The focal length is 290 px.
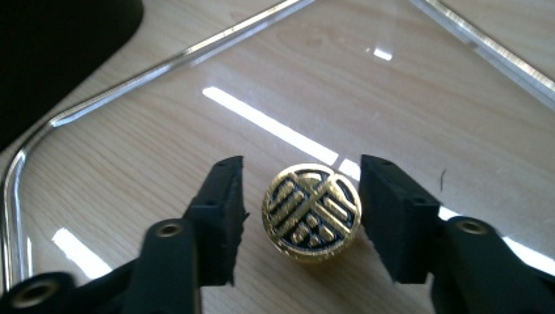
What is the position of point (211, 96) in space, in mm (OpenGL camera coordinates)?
(-36, 33, -157)

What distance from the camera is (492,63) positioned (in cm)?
14.3

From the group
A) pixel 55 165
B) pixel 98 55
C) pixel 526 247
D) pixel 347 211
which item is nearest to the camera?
pixel 347 211

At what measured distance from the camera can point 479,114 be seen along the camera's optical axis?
0.13m

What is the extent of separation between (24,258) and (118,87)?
99mm

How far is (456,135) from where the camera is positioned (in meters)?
0.13

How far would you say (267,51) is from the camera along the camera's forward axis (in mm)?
166

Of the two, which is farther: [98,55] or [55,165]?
[98,55]

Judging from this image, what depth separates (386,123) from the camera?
0.14 meters

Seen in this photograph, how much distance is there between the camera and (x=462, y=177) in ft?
0.40

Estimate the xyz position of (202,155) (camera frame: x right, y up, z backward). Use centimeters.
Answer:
(-3.7, 0.1, -14.2)

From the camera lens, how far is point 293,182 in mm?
97

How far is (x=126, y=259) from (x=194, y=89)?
0.305 feet

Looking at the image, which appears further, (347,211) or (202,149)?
(202,149)

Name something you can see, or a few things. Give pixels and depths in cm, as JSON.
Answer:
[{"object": "untouched gold knob", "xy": [312, 212], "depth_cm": 9.7}]

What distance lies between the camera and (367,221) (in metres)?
0.09

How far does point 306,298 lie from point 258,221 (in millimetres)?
36

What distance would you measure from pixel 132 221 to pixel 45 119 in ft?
0.30
